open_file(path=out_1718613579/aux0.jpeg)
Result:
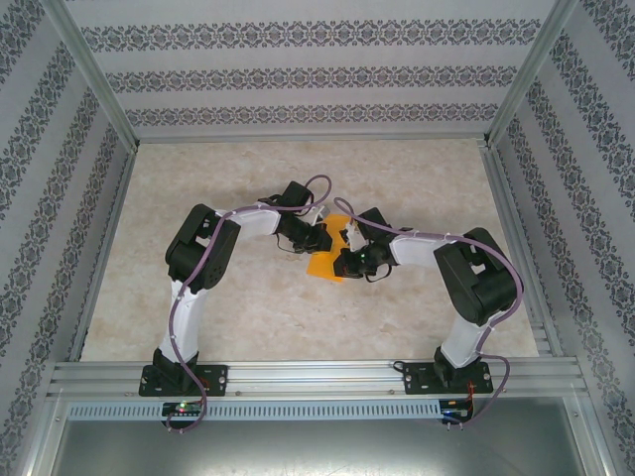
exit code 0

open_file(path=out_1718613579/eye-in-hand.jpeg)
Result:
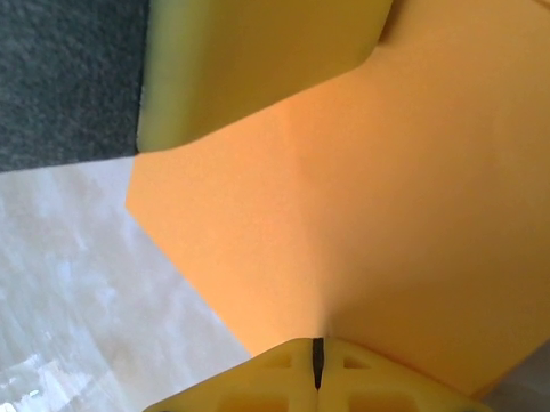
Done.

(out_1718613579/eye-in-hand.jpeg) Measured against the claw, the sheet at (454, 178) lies right.
